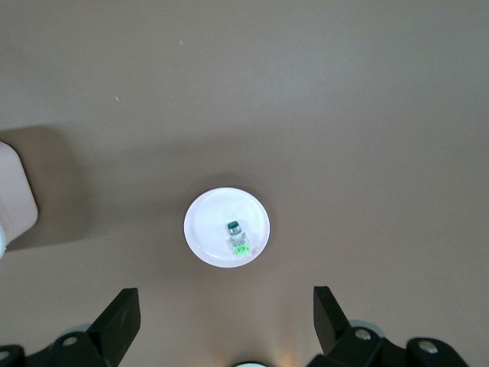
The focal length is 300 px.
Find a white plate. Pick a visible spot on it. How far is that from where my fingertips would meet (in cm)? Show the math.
Where the fingertips would meet: at (226, 292), depth ≈ 16.4 cm
White plate: at (205, 245), depth ≈ 66.0 cm
Ahead = object depth - fingertip depth = 66.0 - 16.4 = 49.6 cm
Right of the fingertips ≈ -7.9 cm
Down from the fingertips ≈ 7.5 cm
Distance = sqrt(ahead^2 + right^2 + down^2) = sqrt(49.6^2 + (-7.9)^2 + 7.5^2) = 50.8 cm
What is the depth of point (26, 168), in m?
0.618
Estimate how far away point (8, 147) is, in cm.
58.3
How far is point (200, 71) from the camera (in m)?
0.574
